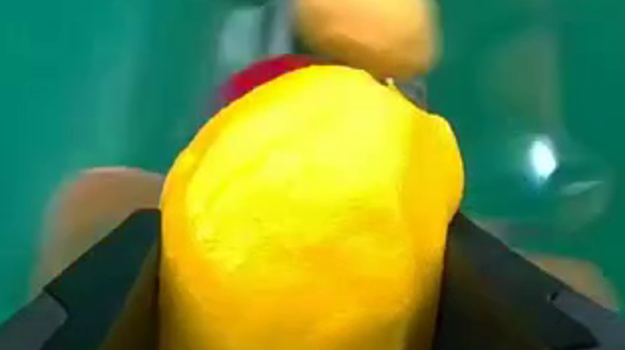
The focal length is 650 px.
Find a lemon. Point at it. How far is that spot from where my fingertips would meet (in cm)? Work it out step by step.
Where the fingertips would meet: at (285, 243), depth ≈ 11.0 cm
Lemon: at (311, 267), depth ≈ 7.9 cm
Forward = object depth - fingertip depth = 7.9 - 11.0 = -3.1 cm
Right of the fingertips ≈ 0.0 cm
Down from the fingertips ≈ -0.2 cm
Total distance = √(forward² + right² + down²) = √((-3.1)² + 0.0² + (-0.2)²) = 3.1 cm
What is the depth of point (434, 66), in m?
0.39
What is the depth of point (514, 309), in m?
0.07
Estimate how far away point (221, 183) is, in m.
0.09
